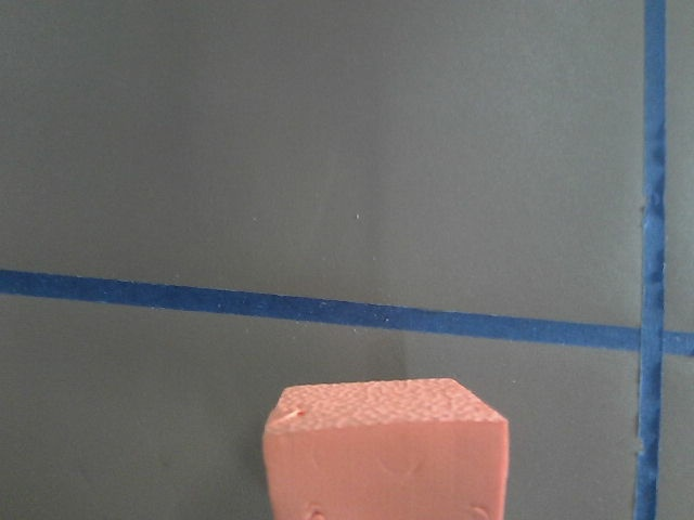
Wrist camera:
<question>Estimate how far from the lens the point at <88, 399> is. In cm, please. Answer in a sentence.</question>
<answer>The camera is 20.3 cm from the point at <88, 399>.</answer>
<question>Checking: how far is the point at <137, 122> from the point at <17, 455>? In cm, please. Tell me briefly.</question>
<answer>Somewhere around 14.3 cm.</answer>
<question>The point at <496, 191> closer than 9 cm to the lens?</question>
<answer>No.</answer>
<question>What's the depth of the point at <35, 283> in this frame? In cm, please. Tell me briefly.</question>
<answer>Somewhere near 20.6 cm.</answer>
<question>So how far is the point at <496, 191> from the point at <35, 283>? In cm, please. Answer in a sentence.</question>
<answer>I'd say 19.6 cm.</answer>
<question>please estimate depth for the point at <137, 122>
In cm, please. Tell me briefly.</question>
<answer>About 21.4 cm.</answer>
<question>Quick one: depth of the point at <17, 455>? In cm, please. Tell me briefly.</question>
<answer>19.9 cm, roughly.</answer>
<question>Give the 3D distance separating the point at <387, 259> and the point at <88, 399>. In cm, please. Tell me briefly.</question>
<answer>Roughly 13.4 cm in a straight line.</answer>
